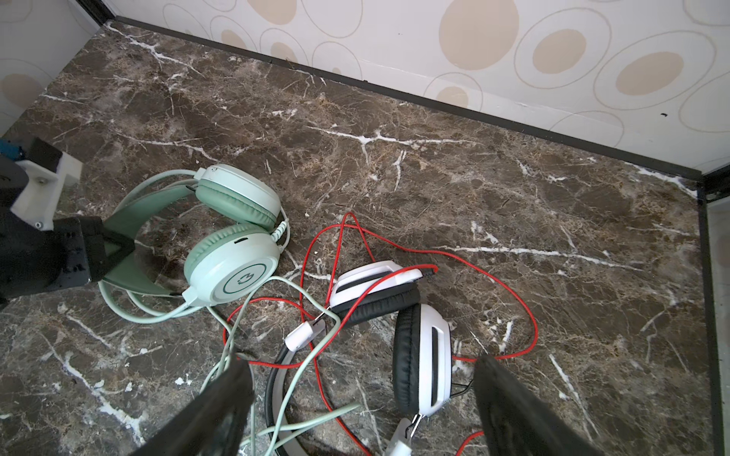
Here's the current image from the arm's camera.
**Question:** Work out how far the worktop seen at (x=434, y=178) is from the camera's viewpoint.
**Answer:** That's 0.395 metres.

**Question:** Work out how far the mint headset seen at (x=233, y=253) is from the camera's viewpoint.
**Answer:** That's 0.258 metres.

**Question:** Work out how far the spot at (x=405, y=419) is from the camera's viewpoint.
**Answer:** That's 0.281 metres.

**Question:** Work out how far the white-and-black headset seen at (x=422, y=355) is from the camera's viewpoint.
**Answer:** That's 0.228 metres.

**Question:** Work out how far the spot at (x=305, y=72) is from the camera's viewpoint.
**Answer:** That's 0.472 metres.

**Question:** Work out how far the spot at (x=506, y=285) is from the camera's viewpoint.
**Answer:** That's 0.342 metres.

